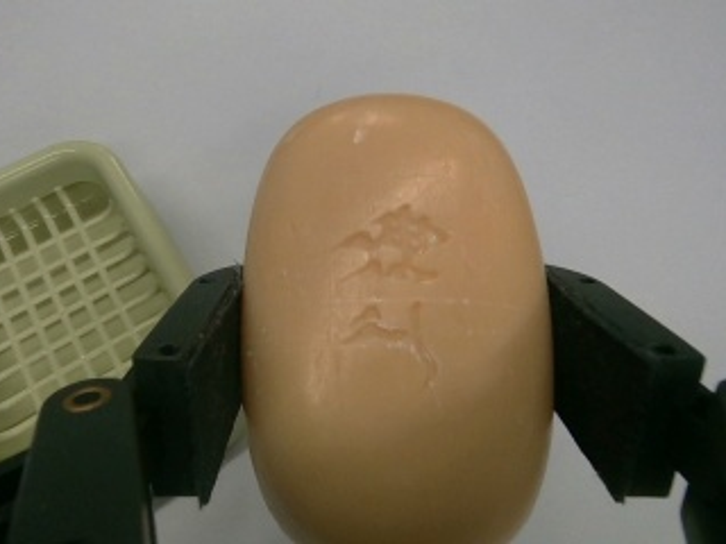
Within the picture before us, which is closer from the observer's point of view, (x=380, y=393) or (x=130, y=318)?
(x=380, y=393)

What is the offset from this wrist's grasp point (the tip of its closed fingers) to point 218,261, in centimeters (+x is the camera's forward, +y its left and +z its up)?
(7.8, 6.1, 1.2)

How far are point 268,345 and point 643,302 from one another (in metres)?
0.166

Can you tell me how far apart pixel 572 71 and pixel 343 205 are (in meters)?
0.211

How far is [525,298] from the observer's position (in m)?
0.083

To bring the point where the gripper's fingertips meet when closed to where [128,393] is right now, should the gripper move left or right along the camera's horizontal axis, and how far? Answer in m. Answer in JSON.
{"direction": "left", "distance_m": 0.036}

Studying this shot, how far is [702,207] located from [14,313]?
0.887ft

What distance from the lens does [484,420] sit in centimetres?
7.7

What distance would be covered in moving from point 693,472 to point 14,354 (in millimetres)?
182

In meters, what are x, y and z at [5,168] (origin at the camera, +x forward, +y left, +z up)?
(0.170, 0.129, 0.037)

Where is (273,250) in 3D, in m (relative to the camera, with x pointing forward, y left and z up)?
(0.083, 0.015, 0.004)

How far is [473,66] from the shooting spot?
0.242 meters

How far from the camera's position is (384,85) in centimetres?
23.4

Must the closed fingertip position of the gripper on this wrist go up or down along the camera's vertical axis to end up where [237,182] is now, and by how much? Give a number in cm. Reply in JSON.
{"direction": "up", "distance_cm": 4.6}

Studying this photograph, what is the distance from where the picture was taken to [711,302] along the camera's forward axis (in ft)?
0.636

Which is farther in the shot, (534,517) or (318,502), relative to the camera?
(534,517)

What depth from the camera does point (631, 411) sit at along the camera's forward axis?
0.071 meters

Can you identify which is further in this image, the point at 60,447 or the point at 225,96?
the point at 225,96

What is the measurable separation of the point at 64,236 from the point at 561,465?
0.192 metres

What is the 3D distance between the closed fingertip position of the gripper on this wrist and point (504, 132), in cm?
14.5

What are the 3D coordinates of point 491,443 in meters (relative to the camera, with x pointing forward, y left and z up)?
(0.077, -0.020, -0.026)

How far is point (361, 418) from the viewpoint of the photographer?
0.243ft

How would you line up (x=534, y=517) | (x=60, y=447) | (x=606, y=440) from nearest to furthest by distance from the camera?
(x=60, y=447) → (x=606, y=440) → (x=534, y=517)

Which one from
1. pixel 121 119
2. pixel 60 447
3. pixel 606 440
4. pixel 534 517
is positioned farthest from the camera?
pixel 121 119

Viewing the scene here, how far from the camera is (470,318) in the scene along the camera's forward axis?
79 millimetres

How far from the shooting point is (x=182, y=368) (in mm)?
65
